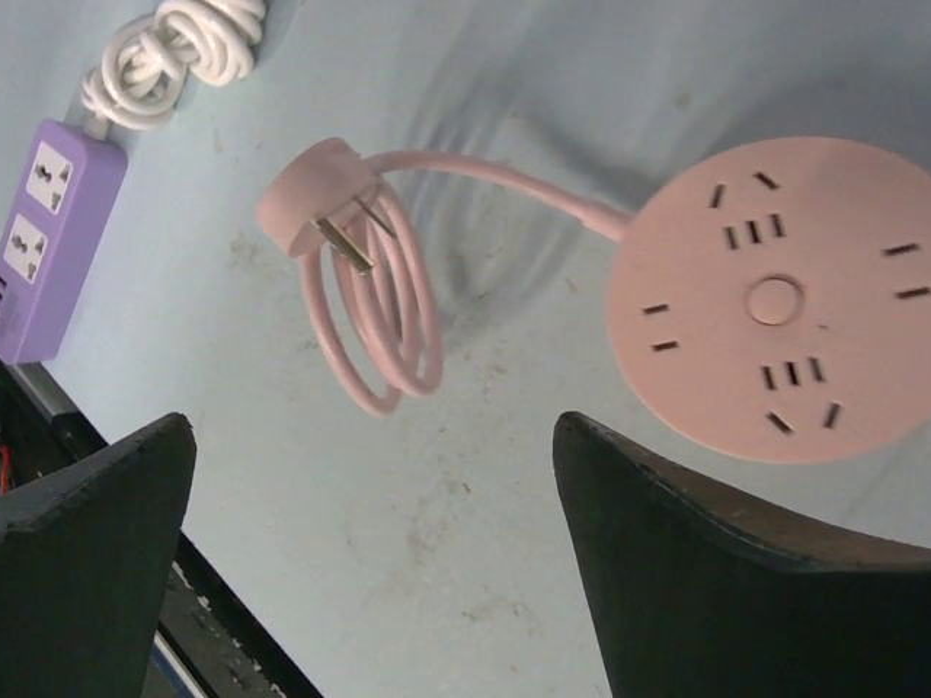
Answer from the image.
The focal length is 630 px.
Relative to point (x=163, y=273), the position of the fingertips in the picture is lower.
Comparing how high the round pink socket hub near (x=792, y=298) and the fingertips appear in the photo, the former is higher.
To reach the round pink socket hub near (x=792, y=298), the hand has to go right.
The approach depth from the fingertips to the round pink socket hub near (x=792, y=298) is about 0.05 meters.
